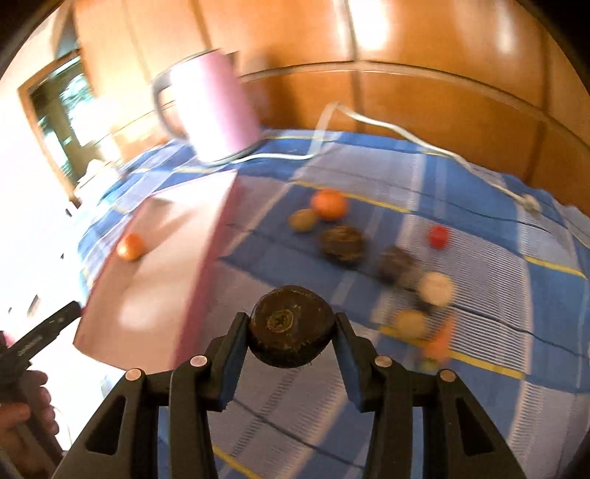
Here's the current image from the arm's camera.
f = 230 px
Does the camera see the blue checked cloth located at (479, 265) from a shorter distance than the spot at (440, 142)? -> yes
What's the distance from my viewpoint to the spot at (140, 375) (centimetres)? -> around 6.2 centimetres
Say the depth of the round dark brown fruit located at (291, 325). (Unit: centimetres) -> around 10.1 centimetres
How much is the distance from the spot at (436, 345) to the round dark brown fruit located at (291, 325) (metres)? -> around 0.121 metres
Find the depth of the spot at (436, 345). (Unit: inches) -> around 5.4 inches
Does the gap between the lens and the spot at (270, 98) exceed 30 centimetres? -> yes
